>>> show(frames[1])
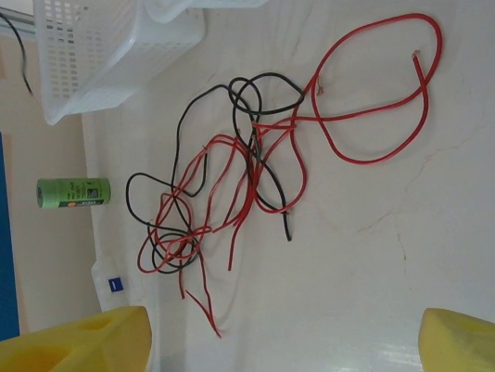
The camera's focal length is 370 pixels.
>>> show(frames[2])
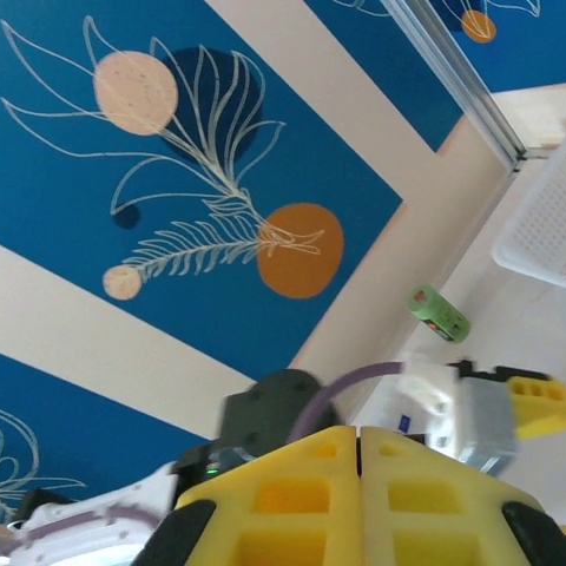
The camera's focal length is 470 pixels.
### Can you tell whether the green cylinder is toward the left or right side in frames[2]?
right

